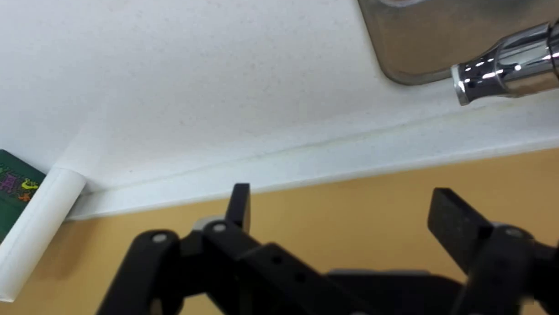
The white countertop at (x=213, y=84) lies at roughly 38.4 centimetres from the camera.
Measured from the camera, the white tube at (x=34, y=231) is 53.7 centimetres away.
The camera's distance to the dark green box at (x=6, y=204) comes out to 57.6 centimetres.
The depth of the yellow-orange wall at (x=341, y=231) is 35.9 centimetres.
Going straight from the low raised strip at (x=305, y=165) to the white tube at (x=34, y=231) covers 45.2 centimetres.
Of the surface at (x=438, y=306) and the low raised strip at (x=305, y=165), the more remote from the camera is the low raised strip at (x=305, y=165).
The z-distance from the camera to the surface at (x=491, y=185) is 31.4 centimetres.
